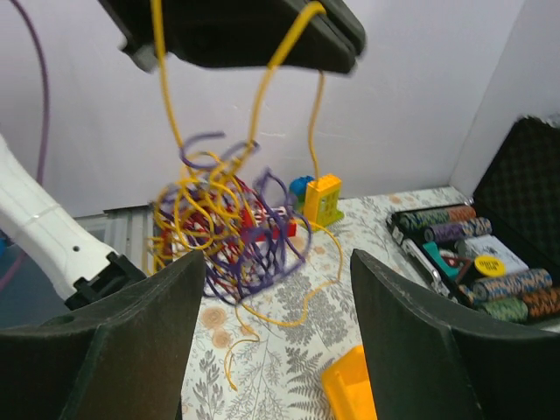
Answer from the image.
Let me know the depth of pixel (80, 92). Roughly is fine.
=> ~57 centimetres
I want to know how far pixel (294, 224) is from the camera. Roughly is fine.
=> ~68 centimetres
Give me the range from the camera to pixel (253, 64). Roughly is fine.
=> ~15 centimetres
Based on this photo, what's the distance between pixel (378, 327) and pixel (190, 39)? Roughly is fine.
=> ~14 centimetres
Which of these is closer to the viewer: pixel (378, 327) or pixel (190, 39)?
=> pixel (378, 327)
